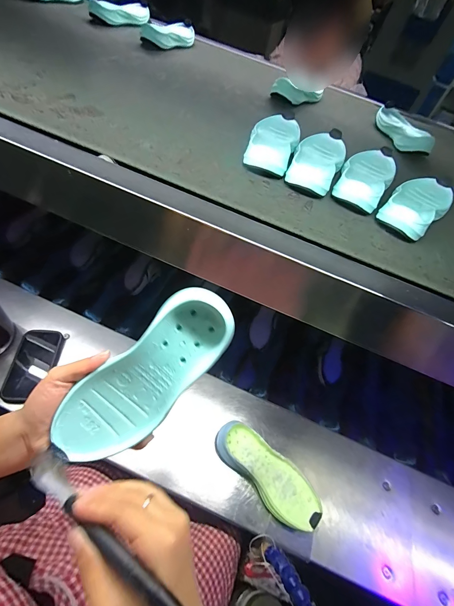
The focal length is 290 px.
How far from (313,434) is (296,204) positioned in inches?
19.69

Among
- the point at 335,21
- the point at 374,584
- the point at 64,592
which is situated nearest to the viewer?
the point at 64,592

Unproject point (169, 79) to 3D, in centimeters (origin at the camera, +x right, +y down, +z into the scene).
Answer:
(-12.1, -47.0, 60.1)

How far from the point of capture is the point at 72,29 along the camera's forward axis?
698 millimetres

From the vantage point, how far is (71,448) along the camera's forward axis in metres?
0.262

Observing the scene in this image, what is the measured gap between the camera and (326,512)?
562mm

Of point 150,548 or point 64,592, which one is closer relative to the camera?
point 150,548

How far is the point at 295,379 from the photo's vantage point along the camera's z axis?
817mm

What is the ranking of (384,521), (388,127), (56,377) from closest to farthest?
(56,377)
(384,521)
(388,127)

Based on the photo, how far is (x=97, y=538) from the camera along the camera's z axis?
0.196 meters

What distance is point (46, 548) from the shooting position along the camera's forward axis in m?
0.427

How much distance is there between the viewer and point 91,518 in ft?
0.657

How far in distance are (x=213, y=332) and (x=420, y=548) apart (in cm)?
69.5

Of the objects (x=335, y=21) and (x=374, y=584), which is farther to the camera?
(x=335, y=21)

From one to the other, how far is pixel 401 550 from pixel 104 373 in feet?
2.212

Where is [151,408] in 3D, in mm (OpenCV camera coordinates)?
(-73, 102, 276)

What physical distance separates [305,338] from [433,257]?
1.533 feet

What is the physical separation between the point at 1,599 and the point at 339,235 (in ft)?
1.713

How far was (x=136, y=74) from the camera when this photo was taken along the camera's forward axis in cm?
59.8

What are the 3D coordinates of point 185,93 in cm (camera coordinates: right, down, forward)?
(-8.3, -41.8, 57.0)

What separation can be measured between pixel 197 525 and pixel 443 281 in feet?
1.972

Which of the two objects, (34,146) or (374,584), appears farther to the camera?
(374,584)

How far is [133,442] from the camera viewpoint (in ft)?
0.882
